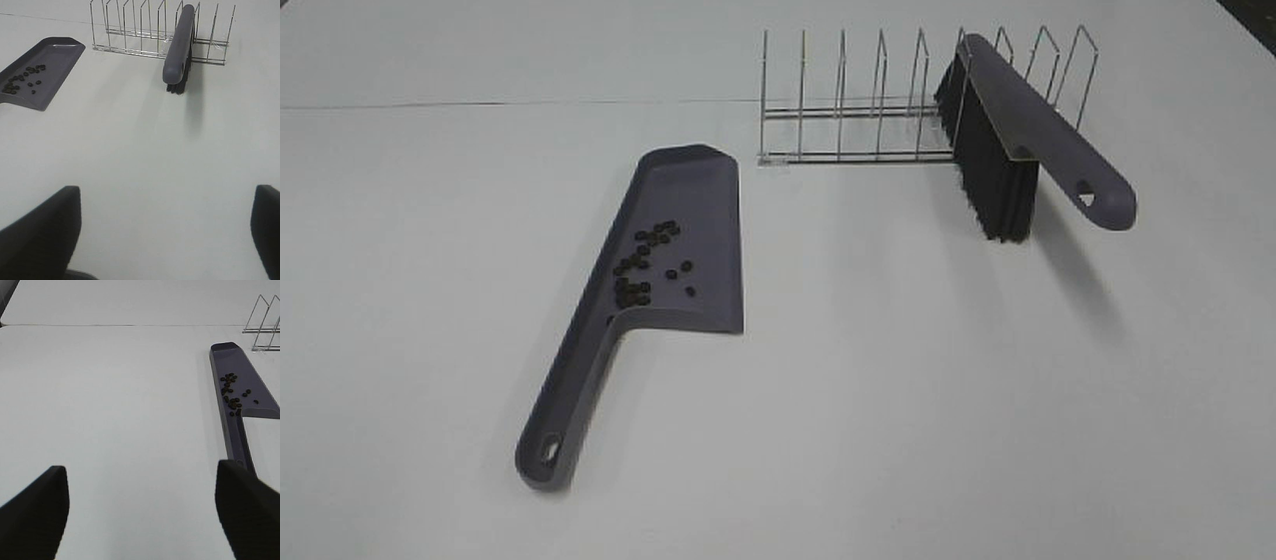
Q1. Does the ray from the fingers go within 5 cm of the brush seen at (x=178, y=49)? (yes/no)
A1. yes

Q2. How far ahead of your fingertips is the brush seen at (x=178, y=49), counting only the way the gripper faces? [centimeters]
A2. ~35.9 cm

